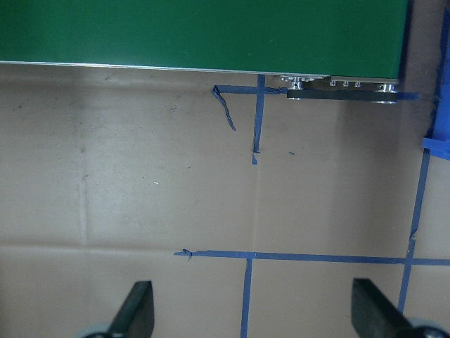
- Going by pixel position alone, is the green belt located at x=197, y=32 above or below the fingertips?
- Above.
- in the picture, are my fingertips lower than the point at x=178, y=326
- No.
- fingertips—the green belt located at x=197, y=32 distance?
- Roughly 11.6 inches.
